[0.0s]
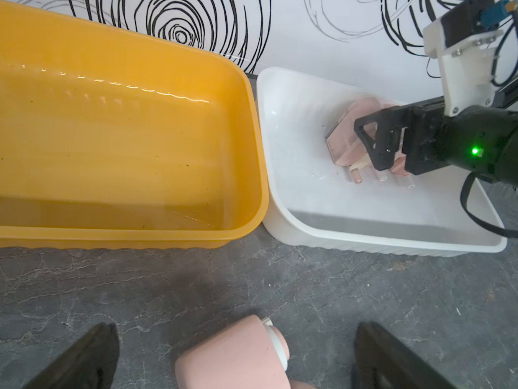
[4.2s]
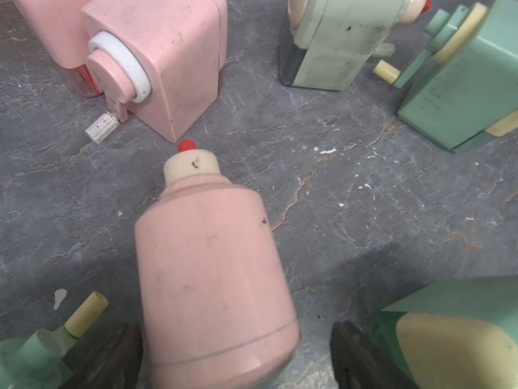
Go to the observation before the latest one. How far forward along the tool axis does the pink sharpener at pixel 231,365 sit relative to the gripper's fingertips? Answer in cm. 4.1 cm in the pointing direction.
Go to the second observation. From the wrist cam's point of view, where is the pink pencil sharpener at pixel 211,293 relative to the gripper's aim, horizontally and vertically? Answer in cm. 0.7 cm to the left and 2.4 cm up, roughly.
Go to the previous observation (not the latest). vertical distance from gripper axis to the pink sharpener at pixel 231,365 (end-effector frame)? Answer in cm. Offset is 8.9 cm down.
